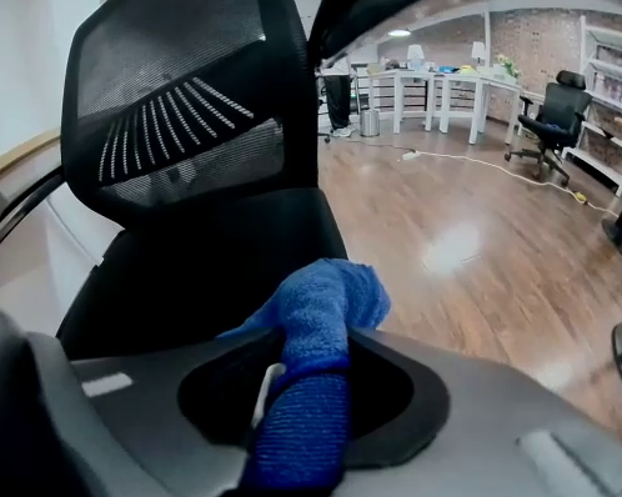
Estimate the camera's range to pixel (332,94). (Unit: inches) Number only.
75.3
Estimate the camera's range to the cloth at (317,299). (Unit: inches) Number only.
4.1
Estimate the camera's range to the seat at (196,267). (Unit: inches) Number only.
9.2
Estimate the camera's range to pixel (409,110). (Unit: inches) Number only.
91.2
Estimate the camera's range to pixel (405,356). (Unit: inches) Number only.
2.6
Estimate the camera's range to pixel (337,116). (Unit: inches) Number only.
83.7
